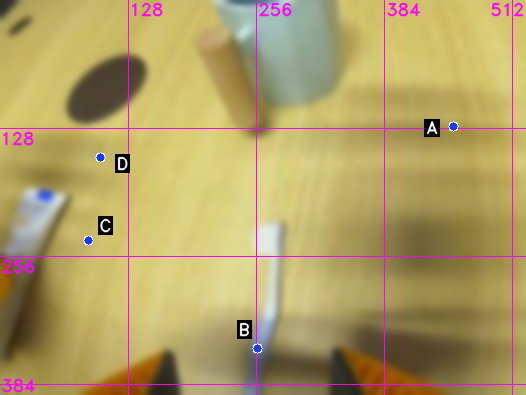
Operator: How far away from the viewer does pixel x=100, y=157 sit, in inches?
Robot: 11.4
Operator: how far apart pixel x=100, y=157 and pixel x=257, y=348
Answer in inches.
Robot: 8.2
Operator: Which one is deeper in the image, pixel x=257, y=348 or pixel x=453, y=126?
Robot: pixel x=453, y=126
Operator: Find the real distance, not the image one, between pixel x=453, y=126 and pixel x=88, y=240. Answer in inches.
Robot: 10.8
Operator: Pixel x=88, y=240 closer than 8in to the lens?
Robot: no
